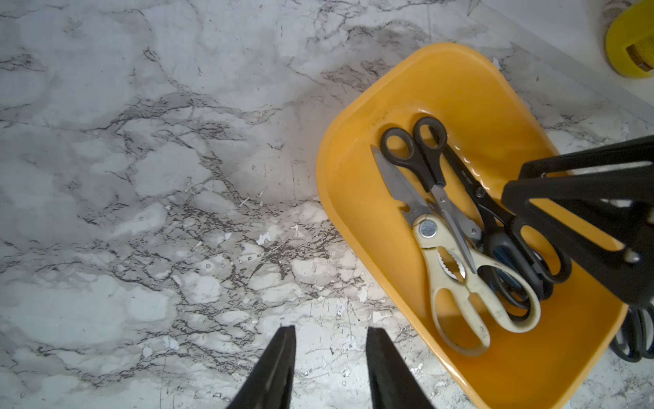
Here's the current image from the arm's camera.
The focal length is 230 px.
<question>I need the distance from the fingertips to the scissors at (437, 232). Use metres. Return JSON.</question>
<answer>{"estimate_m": 0.141}</answer>
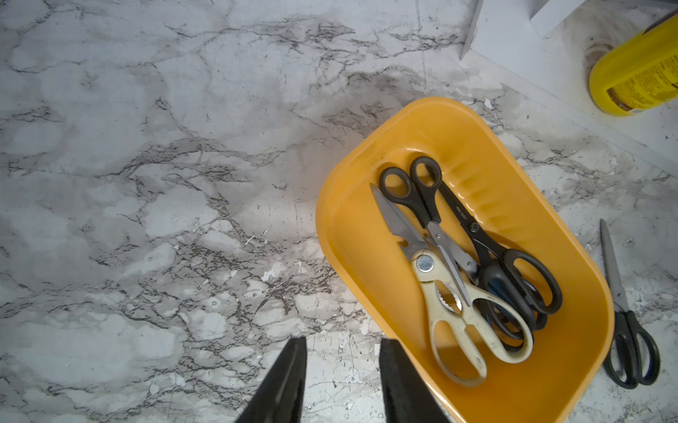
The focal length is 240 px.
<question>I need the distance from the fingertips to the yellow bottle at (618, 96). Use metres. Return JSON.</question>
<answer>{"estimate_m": 0.380}</answer>
